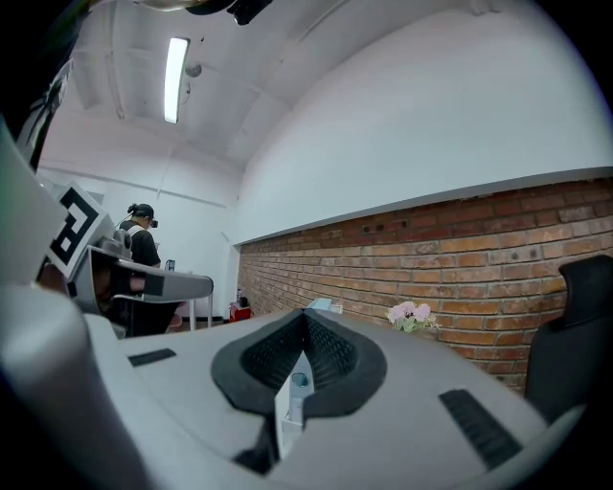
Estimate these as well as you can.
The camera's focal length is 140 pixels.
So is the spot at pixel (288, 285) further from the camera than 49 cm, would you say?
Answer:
Yes.
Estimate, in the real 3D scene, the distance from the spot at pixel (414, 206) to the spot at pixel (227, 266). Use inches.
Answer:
102.9 in.
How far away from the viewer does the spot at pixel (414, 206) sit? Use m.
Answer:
0.509 m.
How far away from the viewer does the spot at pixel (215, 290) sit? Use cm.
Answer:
218.0 cm.
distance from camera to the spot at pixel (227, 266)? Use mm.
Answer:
2292 mm.
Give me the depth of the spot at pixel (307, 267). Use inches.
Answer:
40.3 in.
